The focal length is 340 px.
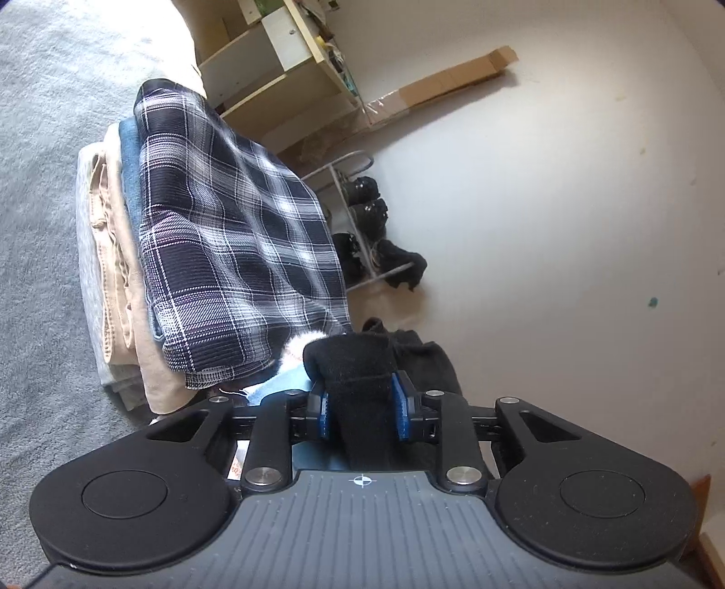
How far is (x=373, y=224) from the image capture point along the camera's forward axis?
1.076 m

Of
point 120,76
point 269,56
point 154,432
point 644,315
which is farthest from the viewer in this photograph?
point 644,315

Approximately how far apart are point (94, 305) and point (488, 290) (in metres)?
1.200

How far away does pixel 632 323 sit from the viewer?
106.1 cm

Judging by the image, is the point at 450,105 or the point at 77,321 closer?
the point at 77,321

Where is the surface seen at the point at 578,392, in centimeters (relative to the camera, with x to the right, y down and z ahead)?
(89.3, 37.6, 116.9)

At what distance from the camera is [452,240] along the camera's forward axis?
1188mm

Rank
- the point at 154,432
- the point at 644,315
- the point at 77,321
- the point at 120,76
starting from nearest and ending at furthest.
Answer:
the point at 154,432, the point at 77,321, the point at 120,76, the point at 644,315

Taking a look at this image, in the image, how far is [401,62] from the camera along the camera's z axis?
42.26 inches

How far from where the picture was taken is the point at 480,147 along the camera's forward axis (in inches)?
43.42

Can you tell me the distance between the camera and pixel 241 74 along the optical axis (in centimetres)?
87.1

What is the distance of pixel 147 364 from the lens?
170mm

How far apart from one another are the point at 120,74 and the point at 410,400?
18.01 inches

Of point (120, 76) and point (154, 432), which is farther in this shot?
point (120, 76)

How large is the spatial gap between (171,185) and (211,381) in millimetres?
107

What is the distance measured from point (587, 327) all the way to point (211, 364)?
4.470 feet

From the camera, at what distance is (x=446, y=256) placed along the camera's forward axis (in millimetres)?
1203

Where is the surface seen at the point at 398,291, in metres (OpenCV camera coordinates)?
(0.130, -0.039, 1.265)

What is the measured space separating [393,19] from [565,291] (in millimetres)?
1295

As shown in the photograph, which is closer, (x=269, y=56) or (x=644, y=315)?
(x=269, y=56)

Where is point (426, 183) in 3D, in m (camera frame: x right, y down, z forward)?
(0.229, -0.431, 1.170)

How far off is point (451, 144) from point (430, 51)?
41.1 centimetres

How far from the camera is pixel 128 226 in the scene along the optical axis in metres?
0.176
